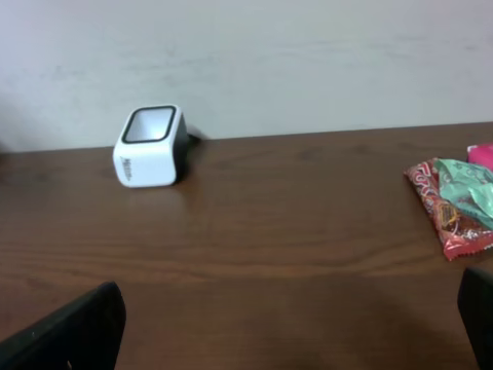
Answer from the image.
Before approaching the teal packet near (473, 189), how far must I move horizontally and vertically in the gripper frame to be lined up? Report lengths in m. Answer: Go 0.19 m to the right and 0.07 m down.
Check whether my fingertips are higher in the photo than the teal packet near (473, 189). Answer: No.
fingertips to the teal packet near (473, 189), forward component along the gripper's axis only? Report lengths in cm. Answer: 23 cm forward.
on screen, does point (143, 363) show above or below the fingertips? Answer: In the photo, point (143, 363) is below the fingertips.
